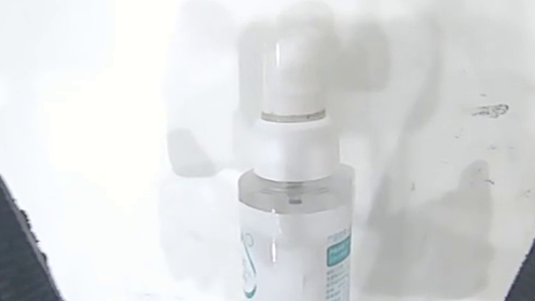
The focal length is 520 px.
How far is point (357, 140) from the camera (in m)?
0.19
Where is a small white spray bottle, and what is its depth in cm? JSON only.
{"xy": [299, 190], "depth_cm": 16.8}
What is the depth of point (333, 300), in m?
0.18
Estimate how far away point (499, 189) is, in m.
0.20
